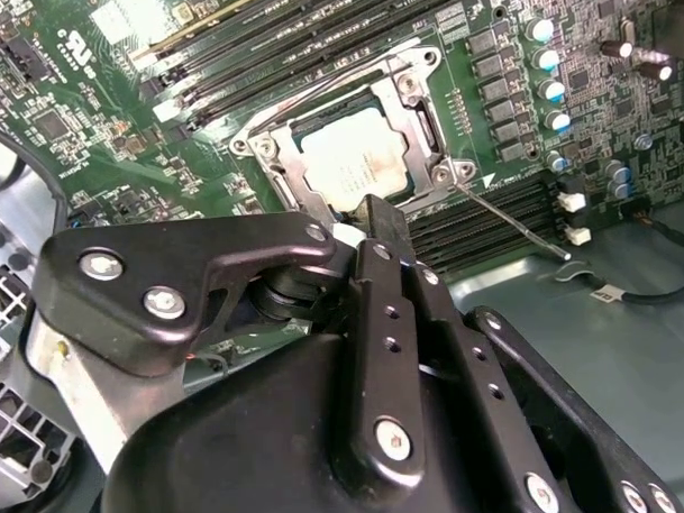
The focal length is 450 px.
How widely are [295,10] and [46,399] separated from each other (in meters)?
0.161

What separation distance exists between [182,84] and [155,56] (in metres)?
0.015

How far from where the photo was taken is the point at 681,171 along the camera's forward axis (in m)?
0.218

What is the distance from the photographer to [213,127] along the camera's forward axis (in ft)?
0.670

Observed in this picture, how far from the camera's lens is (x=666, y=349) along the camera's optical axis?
0.174m

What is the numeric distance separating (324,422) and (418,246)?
0.576 feet

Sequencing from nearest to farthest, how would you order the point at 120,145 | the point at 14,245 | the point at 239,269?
the point at 239,269 < the point at 120,145 < the point at 14,245

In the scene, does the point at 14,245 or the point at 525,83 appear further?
the point at 14,245

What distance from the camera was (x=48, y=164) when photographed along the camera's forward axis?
21.4cm

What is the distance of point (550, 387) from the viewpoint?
0.098 m

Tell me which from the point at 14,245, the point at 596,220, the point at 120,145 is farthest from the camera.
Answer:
the point at 14,245

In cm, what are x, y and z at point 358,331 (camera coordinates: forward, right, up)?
(8.3, 0.3, -1.4)

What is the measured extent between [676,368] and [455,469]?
0.473 feet

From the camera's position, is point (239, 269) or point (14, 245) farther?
point (14, 245)

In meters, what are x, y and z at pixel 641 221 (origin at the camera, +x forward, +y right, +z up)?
(0.218, 0.149, 0.017)

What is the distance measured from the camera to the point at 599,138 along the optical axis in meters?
0.208

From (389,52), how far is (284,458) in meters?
0.172

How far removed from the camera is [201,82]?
0.622 feet

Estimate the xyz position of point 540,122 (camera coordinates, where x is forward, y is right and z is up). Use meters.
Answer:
(0.204, 0.092, 0.062)

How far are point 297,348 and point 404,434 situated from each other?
0.085 ft

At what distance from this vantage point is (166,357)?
70 mm

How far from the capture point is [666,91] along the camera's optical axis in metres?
0.197

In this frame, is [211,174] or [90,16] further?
[211,174]
